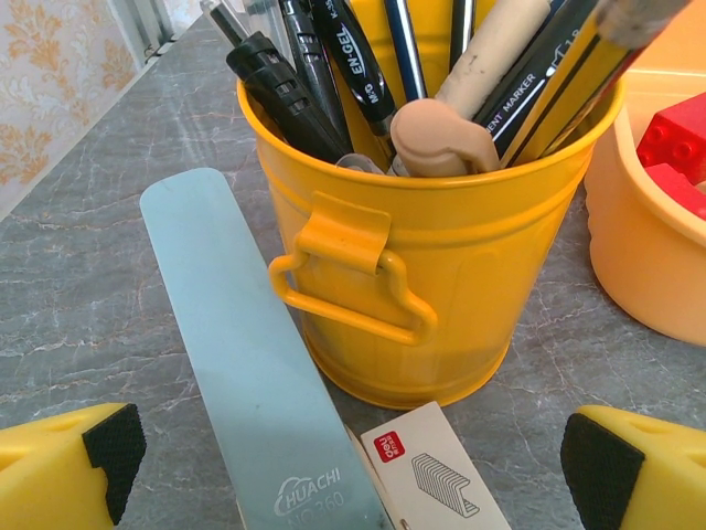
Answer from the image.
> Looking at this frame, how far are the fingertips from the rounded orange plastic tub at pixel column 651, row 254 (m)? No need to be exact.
0.13m
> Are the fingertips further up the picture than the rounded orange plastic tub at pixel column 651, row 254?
no
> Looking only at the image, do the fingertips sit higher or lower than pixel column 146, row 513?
higher
